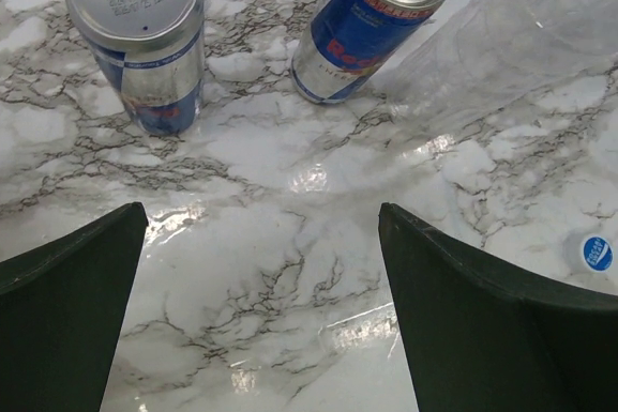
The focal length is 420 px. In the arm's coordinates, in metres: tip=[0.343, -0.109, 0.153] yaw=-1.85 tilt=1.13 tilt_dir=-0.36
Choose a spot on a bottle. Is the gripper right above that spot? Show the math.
Bottle: at (532, 17)
Spot straight below the gripper: (232, 239)
Gap right in the picture ~ 0.107 m
Gap up in the picture ~ 0.079 m
Picture right, in the arm's axes = (cos(yaw), sin(yaw)) = (cos(-1.85), sin(-1.85)) = (-0.276, -0.961)
Picture up, in the arm's axes = (-sin(yaw), cos(yaw)) = (0.961, -0.276)
Move = gap right * picture right + gap up * picture up = 0.107 * (-0.276, -0.961) + 0.079 * (0.961, -0.276) = (0.046, -0.125) m
New position = tip + move = (0.343, -0.109) + (0.046, -0.125) = (0.389, -0.234) m
Length of the move = sqrt(0.046**2 + (-0.125)**2) = 0.133 m
Lined up (within 0.02 m)? 0.133 >= 0.02, so no
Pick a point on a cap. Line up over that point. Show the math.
Cap: at (597, 253)
Spot straight below the gripper: (232, 239)
Gap right in the picture ~ 0.265 m
Gap up in the picture ~ -0.009 m
Picture right, in the arm's axes = (cos(yaw), sin(yaw)) = (cos(-1.85), sin(-1.85)) = (-0.276, -0.961)
Picture up, in the arm's axes = (-sin(yaw), cos(yaw)) = (0.961, -0.276)
Move = gap right * picture right + gap up * picture up = 0.265 * (-0.276, -0.961) + (-0.009) * (0.961, -0.276) = (-0.082, -0.252) m
New position = tip + move = (0.343, -0.109) + (-0.082, -0.252) = (0.261, -0.361) m
Length of the move = sqrt((-0.082)**2 + (-0.252)**2) = 0.265 m
Lined up before the move (within 0.02 m)? 0.265 >= 0.02, so no
